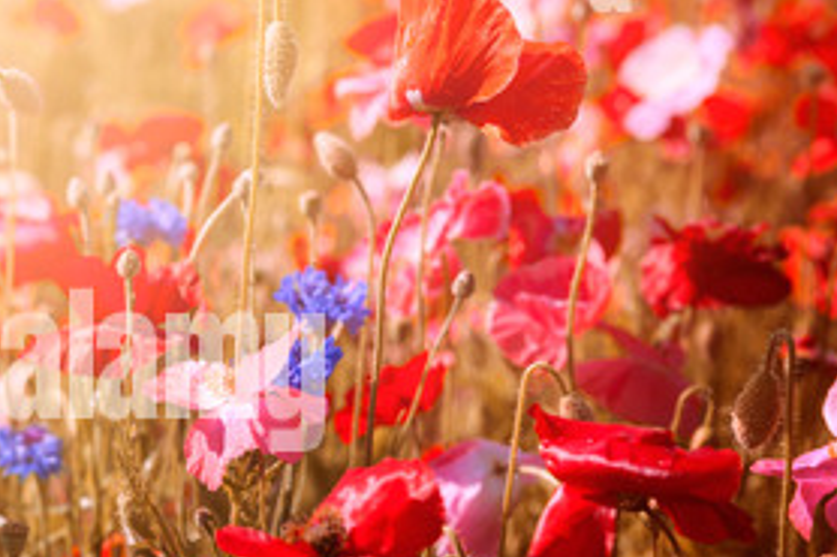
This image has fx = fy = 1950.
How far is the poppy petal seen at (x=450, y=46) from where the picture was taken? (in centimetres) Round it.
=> roughly 65 cm
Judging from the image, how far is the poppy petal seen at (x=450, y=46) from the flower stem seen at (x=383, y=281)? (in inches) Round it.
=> roughly 3 in
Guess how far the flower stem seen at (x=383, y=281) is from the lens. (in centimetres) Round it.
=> roughly 66 cm
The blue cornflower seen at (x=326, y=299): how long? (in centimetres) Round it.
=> roughly 3 cm
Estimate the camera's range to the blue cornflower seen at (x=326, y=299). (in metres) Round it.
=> roughly 0.74 m
